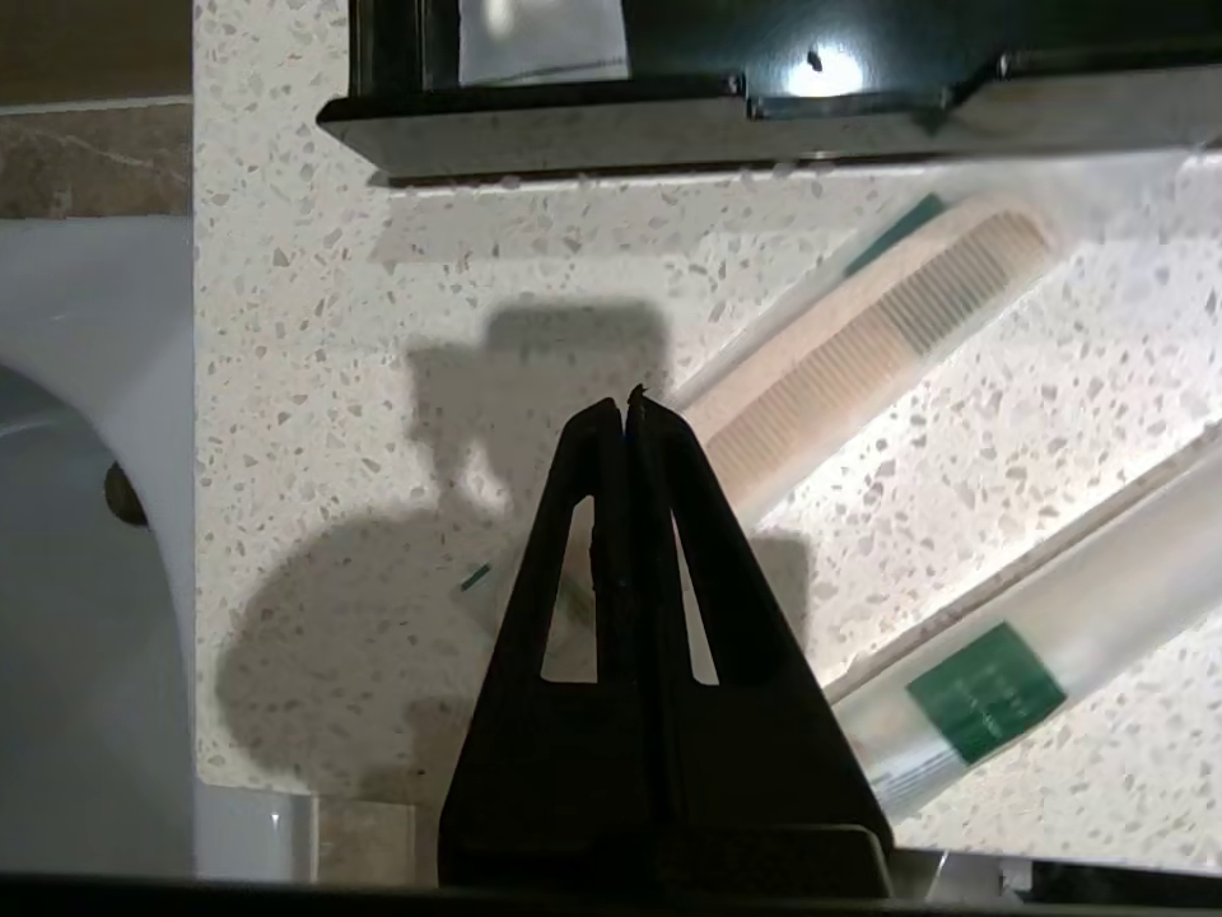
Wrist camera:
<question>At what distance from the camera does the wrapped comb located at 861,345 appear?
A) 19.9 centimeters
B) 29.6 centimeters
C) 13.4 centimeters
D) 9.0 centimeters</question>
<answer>A) 19.9 centimeters</answer>
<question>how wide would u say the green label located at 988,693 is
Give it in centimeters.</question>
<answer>2.7 centimeters</answer>
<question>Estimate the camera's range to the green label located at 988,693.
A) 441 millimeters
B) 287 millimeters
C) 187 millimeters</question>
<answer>C) 187 millimeters</answer>
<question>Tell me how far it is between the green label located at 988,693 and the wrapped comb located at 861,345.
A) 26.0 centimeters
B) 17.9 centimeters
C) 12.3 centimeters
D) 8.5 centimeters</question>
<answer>D) 8.5 centimeters</answer>
